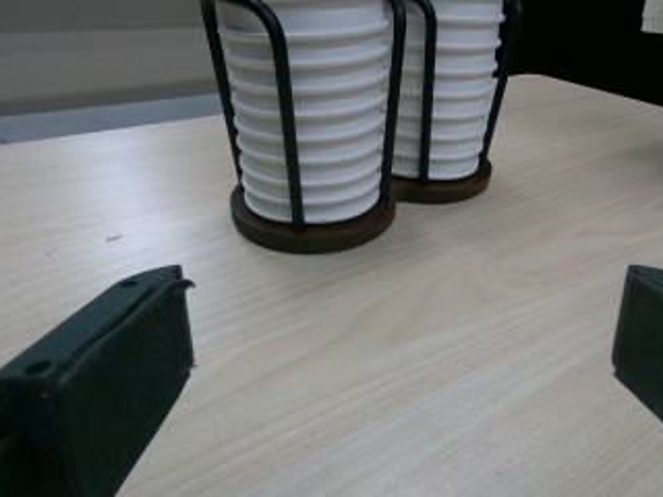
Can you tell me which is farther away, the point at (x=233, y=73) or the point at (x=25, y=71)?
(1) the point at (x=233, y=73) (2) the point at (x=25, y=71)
2
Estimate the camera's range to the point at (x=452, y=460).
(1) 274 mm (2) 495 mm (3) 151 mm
3
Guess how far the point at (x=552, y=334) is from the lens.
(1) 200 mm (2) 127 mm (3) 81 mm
1
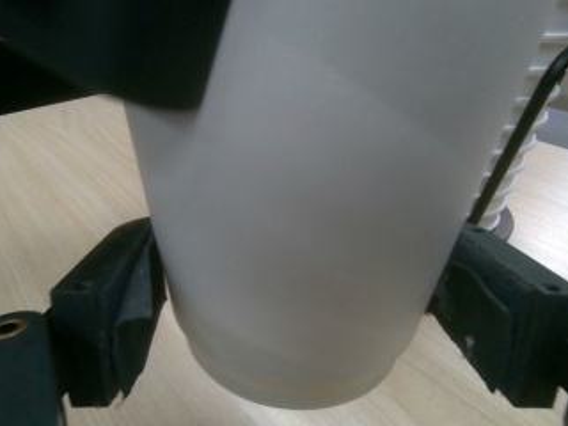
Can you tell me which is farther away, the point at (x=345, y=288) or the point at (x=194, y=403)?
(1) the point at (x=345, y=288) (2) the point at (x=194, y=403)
2
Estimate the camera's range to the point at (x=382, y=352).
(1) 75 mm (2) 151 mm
1
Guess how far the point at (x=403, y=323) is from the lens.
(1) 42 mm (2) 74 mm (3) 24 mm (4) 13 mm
2
